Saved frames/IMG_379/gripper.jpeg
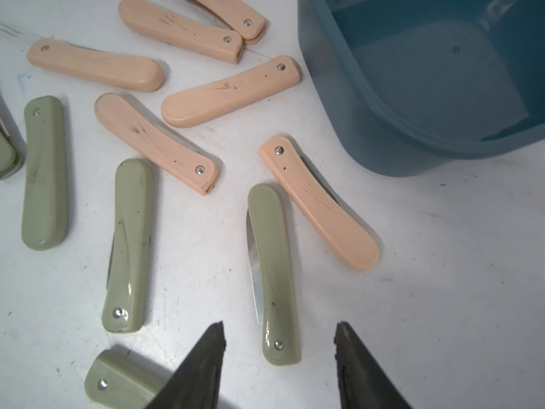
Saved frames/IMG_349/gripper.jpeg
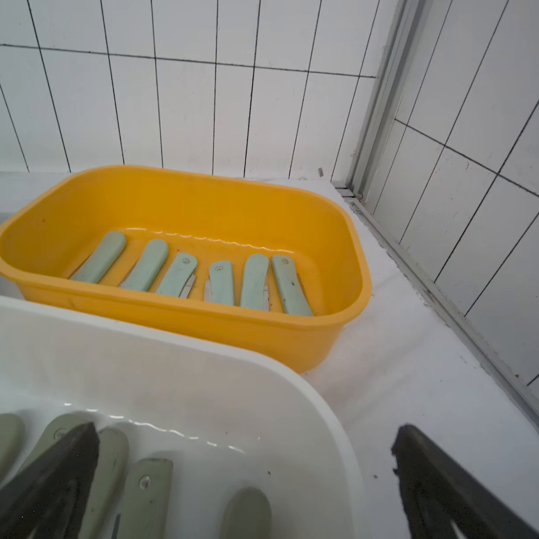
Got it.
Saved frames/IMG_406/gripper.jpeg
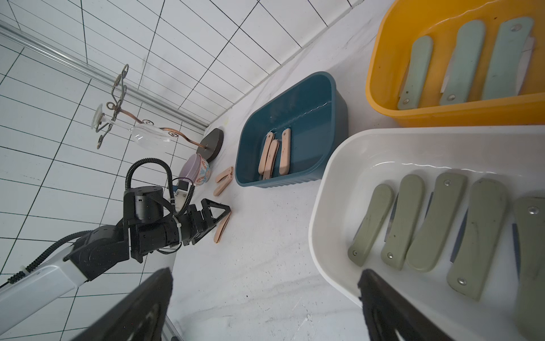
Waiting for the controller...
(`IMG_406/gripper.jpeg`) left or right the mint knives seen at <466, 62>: Right.
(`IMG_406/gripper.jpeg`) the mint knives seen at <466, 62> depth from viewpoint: 20.7 cm.
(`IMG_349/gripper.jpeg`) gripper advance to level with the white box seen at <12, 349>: 6.7 cm.
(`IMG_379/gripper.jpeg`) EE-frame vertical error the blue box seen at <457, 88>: Up: 8.4 cm.
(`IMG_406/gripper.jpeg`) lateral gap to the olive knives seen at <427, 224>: Right: 16.6 cm.
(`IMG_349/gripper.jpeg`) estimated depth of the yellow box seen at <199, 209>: 30.1 cm.
